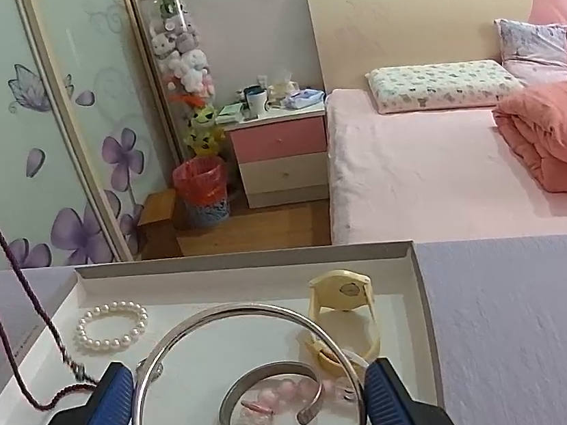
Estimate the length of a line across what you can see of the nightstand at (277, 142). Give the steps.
Actual size ~ 46.2 cm
Edge pixels: (273, 109), (286, 203)
Size in pixels = sqrt((286 - 273)**2 + (203 - 109)**2) = 95 px
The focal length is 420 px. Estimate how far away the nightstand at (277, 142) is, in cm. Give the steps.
Distance from the camera = focal length * actual size / size in pixels = 420 * 46.2 / 95 = 204.3 cm
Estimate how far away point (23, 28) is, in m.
1.18
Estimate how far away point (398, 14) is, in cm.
169.2
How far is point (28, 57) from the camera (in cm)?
122.0
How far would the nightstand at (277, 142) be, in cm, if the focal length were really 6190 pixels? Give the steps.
Distance from the camera = focal length * actual size / size in pixels = 6190 * 46.2 / 95 = 3010.3 cm
